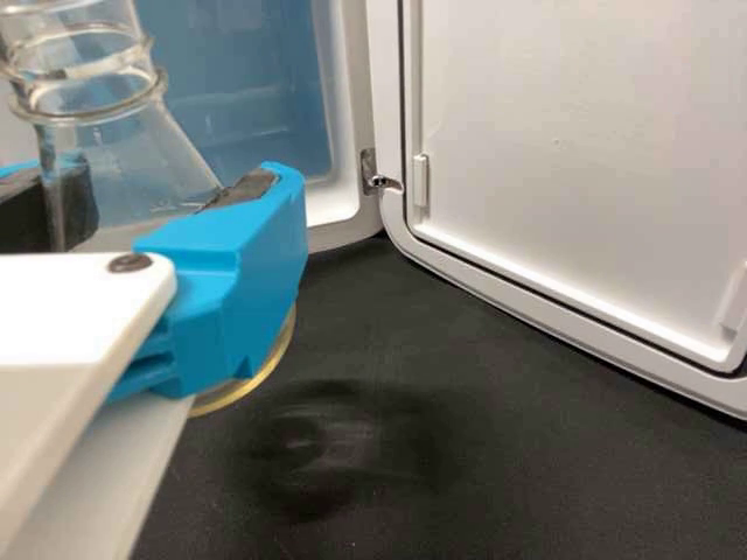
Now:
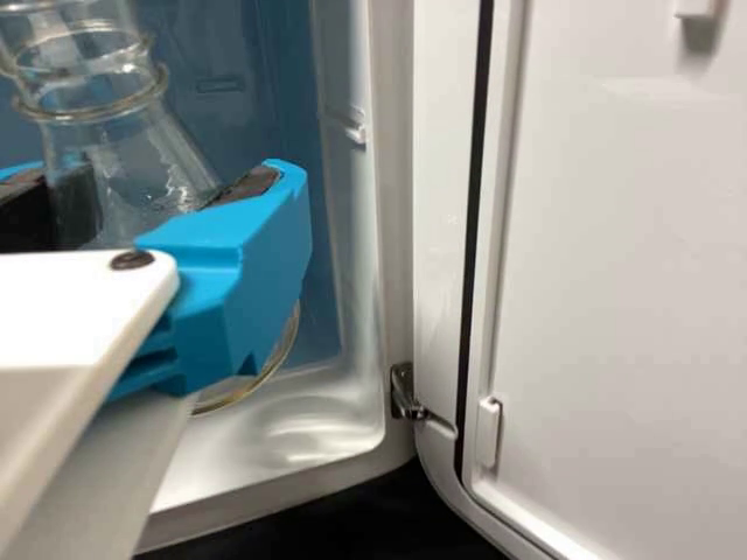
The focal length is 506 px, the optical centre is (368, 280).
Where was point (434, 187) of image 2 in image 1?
[379, 0]
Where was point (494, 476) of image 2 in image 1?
[428, 214]
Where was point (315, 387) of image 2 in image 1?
[313, 191]
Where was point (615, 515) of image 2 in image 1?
[491, 212]
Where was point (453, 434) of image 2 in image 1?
[401, 191]
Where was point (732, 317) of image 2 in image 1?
[533, 47]
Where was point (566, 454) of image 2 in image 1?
[464, 180]
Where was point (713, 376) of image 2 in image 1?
[528, 90]
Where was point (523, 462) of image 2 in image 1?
[442, 197]
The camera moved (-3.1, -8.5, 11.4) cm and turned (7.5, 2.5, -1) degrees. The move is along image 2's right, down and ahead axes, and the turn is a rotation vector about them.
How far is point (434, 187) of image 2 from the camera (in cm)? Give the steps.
Match in image 1: (379, 0)
Lens distortion: small
Corrected for the turn = (379, 0) rotated by (-7.5, -2.5, 1) degrees = (361, 81)
Disparity in y = 81 − 187 = -106 px
Pixels from centre = 81 − 280 = -199 px
Depth = (focal length × move down − pixels from centre × move ahead) ÷ disparity = (506 × (-8.5) − (-199) × 11.4) ÷ (-106) = (-4301 − (-2268.6)) ÷ (-106) = -2032.4 ÷ (-106) = 19.2 cm
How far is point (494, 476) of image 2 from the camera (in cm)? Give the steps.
Match in image 1: (428, 214)
Lens distortion: small
Corrected for the turn = (428, 214) rotated by (-7.5, -2.5, 1) degrees = (406, 282)
Disparity in y = 282 − 476 = -194 px
Pixels from centre = 282 − 280 = 2 px
Depth = (focal length × move down − pixels from centre × move ahead) ÷ disparity = (506 × (-8.5) − 2 × 11.4) ÷ (-194) = (-4301 − 22.8) ÷ (-194) = -4323.8 ÷ (-194) = 22.3 cm
